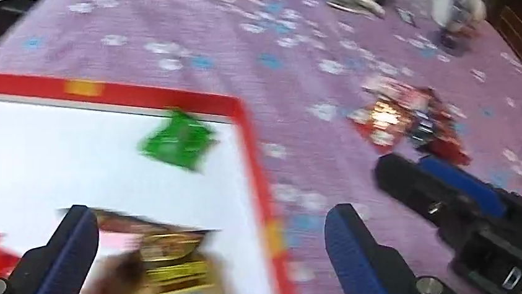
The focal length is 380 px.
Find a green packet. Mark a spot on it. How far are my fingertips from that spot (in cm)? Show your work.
Where the fingertips would meet: at (209, 208), depth ≈ 13.1 cm
Green packet: at (176, 139), depth ≈ 29.5 cm
Ahead = object depth - fingertip depth = 29.5 - 13.1 = 16.4 cm
Right of the fingertips ≈ -2.6 cm
Down from the fingertips ≈ -1.1 cm
Distance = sqrt(ahead^2 + right^2 + down^2) = sqrt(16.4^2 + (-2.6)^2 + (-1.1)^2) = 16.6 cm
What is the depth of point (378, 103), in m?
0.381
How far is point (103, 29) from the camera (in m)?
0.412
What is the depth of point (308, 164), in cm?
32.3
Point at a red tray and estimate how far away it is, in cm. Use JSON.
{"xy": [257, 180], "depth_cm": 27.5}
